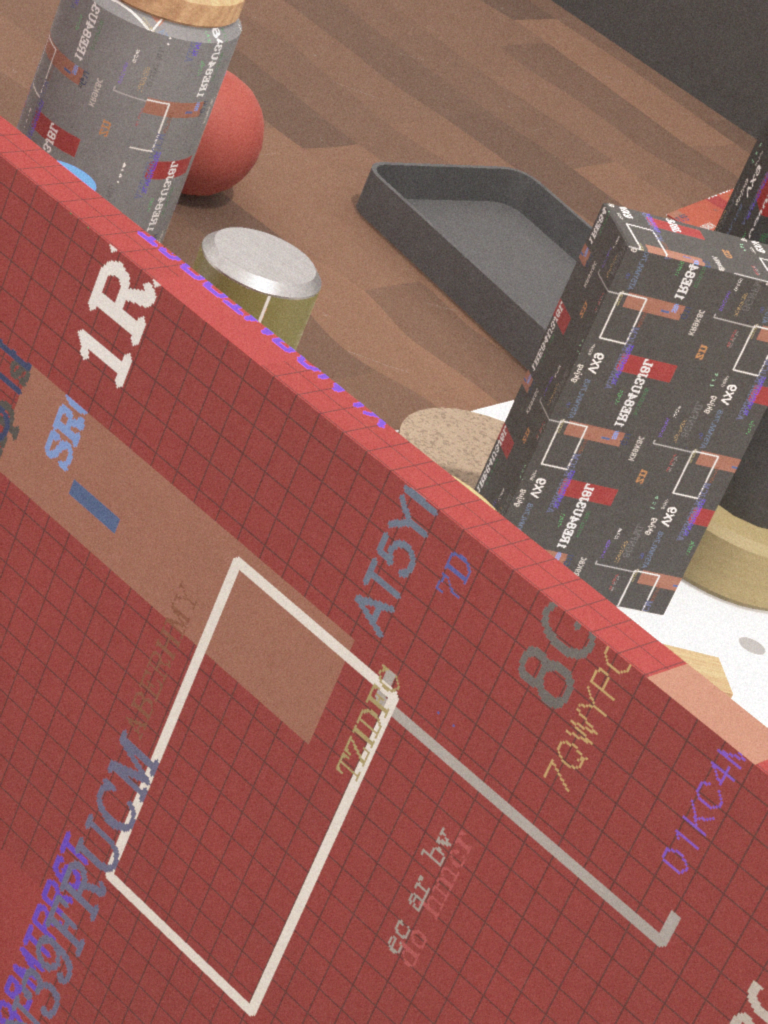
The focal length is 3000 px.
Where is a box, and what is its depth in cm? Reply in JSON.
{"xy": [637, 404], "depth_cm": 133.2}
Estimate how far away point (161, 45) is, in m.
1.431
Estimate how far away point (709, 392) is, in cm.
133.7
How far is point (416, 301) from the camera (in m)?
1.605
